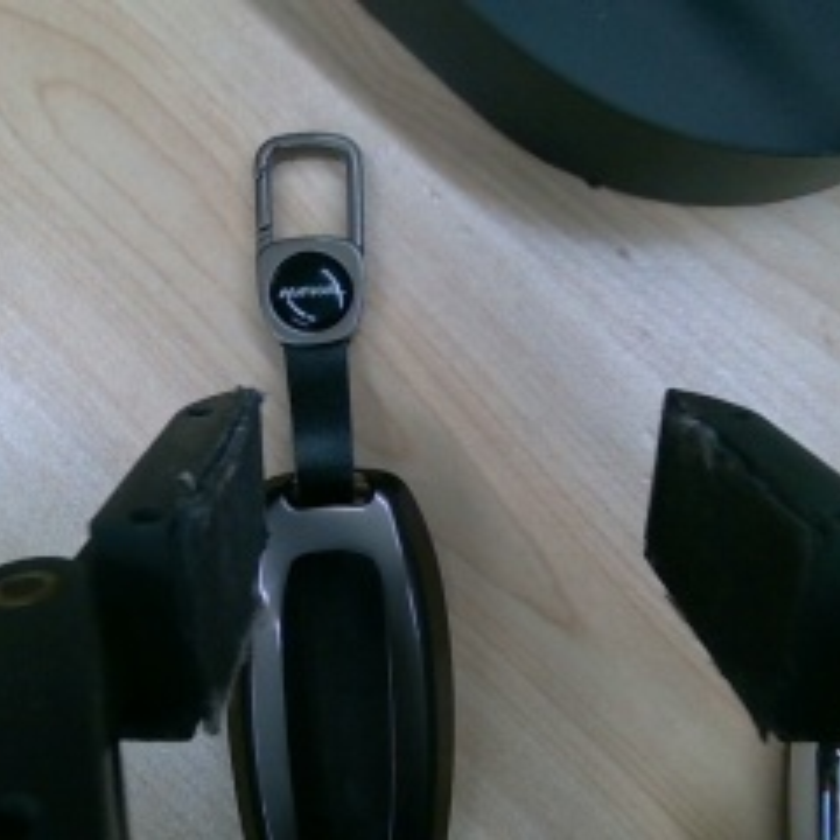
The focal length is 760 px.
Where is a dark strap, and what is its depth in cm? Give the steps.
Location: (313, 358)
Opposite edges: (315, 346), (326, 503)
Apparent span = √((326 - 315)² + (503 - 346)²) = 157 px
True span ≈ 3.0 cm
Depth = focal length × true span / apparent span = 760 × 3.0 / 157 = 14.5 cm
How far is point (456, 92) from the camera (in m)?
0.15
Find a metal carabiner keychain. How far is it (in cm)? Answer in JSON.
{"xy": [341, 708], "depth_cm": 13.1}
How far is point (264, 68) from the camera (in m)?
0.15
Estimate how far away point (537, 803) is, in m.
0.15
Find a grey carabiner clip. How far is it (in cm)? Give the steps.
Location: (309, 267)
Opposite edges: (307, 134), (313, 340)
Apparent span = √((313 - 307)² + (340 - 134)²) = 206 px
True span ≈ 4.2 cm
Depth = focal length × true span / apparent span = 760 × 4.2 / 206 = 15.5 cm
